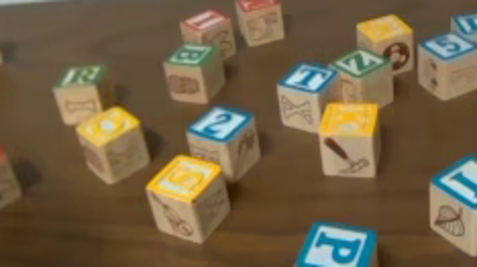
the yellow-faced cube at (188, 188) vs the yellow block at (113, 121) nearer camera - the yellow-faced cube
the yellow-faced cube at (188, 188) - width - 4.7 centimeters
